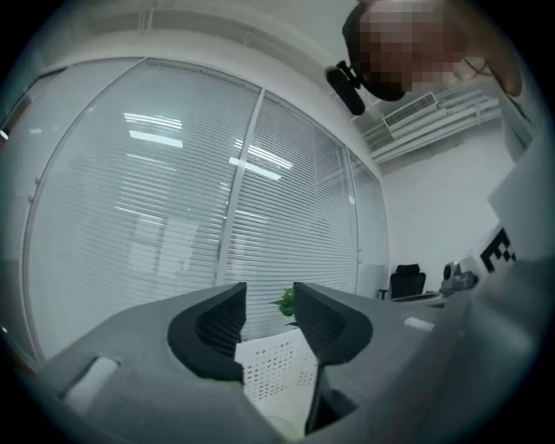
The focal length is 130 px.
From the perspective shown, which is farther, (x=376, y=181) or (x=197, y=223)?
(x=376, y=181)

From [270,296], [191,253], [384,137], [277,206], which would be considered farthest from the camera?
[384,137]

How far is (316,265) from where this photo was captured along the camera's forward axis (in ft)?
2.474

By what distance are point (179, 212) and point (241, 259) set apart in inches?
12.60

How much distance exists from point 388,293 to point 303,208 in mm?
1987

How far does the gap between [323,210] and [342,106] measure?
226.2 cm

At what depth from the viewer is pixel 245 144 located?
64.6cm

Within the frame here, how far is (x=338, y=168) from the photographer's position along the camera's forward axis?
112.8 cm

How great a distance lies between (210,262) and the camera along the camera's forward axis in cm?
46.9

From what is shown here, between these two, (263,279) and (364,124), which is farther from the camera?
(364,124)

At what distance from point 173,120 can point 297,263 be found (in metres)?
0.999

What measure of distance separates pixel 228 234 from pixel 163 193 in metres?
0.314

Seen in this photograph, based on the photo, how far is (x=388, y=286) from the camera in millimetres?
1478

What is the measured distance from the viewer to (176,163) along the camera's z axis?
45.5 cm

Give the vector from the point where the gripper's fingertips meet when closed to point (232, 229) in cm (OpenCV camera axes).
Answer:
(-19.9, -1.8, 43.5)

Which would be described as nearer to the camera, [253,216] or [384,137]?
[253,216]

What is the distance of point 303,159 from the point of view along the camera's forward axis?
0.879 metres

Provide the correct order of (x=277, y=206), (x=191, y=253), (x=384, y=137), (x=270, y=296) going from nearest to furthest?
1. (x=191, y=253)
2. (x=270, y=296)
3. (x=277, y=206)
4. (x=384, y=137)

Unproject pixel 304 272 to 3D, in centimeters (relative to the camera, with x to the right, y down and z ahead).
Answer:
(15.4, 29.2, 70.2)

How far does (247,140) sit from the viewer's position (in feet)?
2.155

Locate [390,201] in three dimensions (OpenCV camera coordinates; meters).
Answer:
(1.999, -0.344, 1.881)

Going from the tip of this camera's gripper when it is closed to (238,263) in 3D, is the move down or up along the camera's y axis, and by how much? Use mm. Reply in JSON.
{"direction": "down", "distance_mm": 126}

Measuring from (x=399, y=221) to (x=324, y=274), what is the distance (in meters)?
1.967

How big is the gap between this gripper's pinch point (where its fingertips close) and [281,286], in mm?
570

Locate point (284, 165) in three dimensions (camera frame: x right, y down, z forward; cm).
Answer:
(4.0, -34.5, 76.8)

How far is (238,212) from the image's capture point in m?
0.570

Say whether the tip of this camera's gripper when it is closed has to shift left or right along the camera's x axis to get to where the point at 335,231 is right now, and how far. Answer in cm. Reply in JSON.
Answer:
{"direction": "right", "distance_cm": 41.3}
